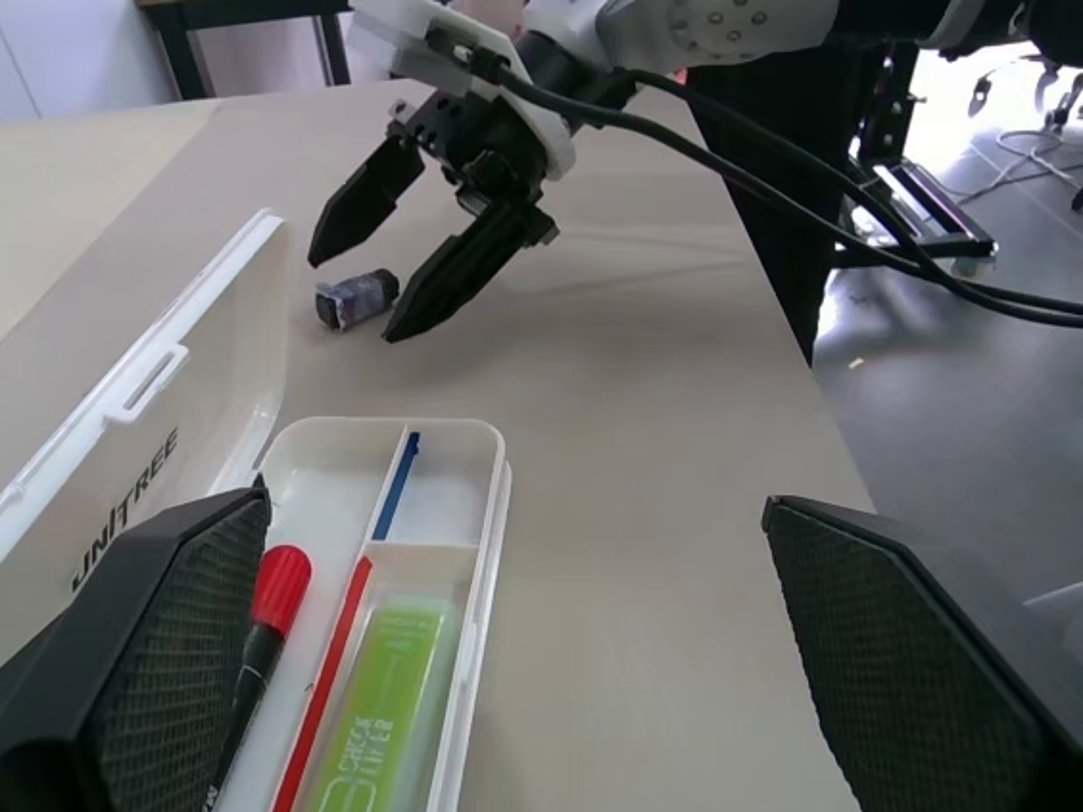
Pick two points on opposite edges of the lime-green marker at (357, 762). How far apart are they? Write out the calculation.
Actual size ≈ 2.4 cm
Edges: (322, 751), (417, 782)
Size in the image = √((417 - 322)² + (782 - 751)²) = 100 px
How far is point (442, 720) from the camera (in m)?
0.186
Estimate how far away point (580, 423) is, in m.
0.287
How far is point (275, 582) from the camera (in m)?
0.222
